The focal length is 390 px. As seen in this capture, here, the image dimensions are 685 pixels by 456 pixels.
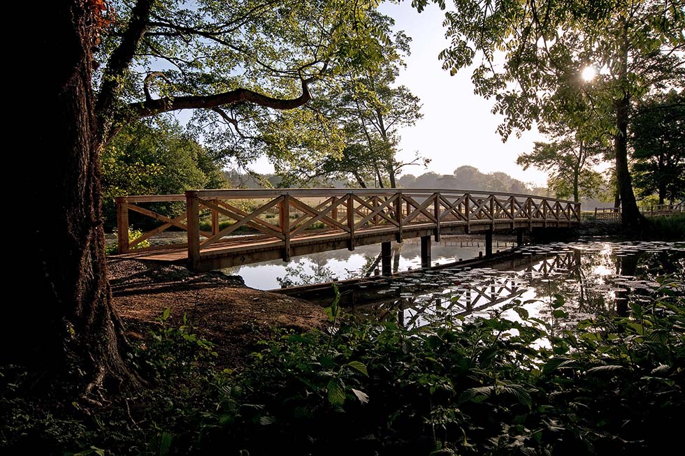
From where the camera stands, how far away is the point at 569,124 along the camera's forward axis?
13.9 ft

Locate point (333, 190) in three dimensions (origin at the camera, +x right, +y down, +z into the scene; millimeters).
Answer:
(-181, -781, 7969)

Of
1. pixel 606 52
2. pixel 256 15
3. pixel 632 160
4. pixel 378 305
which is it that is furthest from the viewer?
pixel 632 160

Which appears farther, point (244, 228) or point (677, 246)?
point (244, 228)

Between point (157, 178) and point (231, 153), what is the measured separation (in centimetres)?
1596

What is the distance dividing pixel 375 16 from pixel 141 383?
594 inches

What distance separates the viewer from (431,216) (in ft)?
35.9

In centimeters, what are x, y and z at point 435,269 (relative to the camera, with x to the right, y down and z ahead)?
(242, 109, 1005)

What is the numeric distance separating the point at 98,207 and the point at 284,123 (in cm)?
721

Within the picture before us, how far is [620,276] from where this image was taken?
7.96 m

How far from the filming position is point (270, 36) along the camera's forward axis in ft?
26.2

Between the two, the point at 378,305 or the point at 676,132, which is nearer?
the point at 378,305

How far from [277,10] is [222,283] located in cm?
580

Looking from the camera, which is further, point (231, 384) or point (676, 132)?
point (676, 132)

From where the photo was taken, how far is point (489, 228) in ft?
43.3

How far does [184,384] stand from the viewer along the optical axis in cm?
247

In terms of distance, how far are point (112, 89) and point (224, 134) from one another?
3.55m

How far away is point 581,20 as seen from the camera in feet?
13.8

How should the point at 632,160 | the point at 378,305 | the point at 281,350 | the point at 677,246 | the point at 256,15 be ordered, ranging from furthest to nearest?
the point at 632,160
the point at 677,246
the point at 256,15
the point at 378,305
the point at 281,350

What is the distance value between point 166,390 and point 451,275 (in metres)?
7.47

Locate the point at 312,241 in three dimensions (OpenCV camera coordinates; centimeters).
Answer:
(-60, 28, 782)

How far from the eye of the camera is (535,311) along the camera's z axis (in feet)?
19.3

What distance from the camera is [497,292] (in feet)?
23.5
